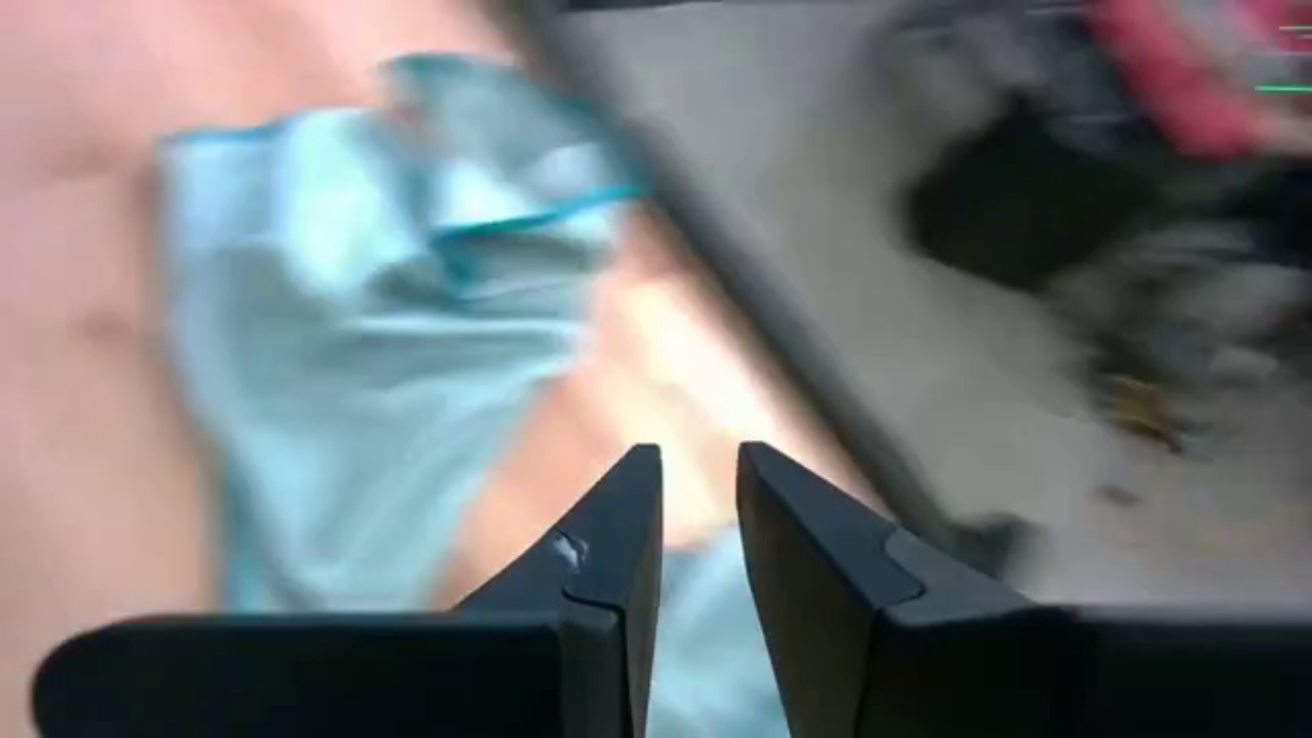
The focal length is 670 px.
depth reading for the blue towel at (390, 234): 29 cm
the blue towel at (390, 234) width estimate: 17 cm
